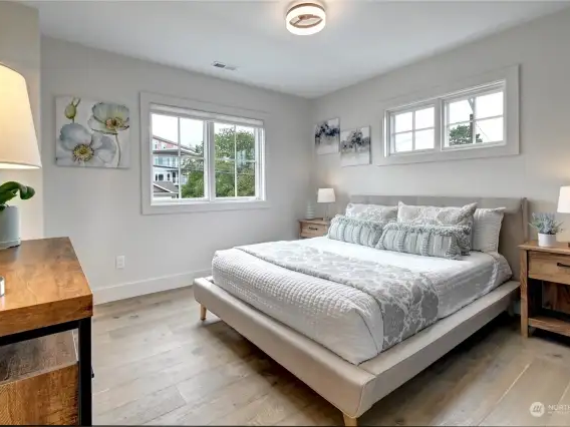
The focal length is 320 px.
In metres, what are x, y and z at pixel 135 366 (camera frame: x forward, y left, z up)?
(2.01, 0.94, -0.97)

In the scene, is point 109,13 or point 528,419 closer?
point 528,419

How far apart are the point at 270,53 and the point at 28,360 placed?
10.2 feet

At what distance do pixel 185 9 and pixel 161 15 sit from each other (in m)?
0.23

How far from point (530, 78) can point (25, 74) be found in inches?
157

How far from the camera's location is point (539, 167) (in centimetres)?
263

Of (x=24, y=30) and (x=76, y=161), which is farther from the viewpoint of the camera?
(x=76, y=161)

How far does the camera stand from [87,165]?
3024 millimetres

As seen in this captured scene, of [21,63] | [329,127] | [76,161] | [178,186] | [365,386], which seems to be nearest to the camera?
[365,386]

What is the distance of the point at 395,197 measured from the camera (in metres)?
3.53

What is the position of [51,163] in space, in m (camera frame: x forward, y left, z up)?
(2.85, 2.10, 0.45)

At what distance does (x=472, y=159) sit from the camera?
302cm

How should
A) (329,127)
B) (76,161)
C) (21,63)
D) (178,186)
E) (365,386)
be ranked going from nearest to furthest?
(365,386)
(21,63)
(76,161)
(178,186)
(329,127)

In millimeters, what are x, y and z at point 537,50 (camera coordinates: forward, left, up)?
(2614, -2061, 1331)

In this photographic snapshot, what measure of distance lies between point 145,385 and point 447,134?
3.37 m

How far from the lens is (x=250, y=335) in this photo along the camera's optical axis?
2032 mm

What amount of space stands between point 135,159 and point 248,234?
161 centimetres

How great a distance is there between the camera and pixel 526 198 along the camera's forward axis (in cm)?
269

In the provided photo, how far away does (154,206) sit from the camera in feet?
11.2

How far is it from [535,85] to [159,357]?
356 centimetres

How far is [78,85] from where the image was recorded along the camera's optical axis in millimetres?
2967

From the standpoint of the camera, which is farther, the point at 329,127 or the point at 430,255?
the point at 329,127

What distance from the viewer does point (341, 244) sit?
10.3 ft
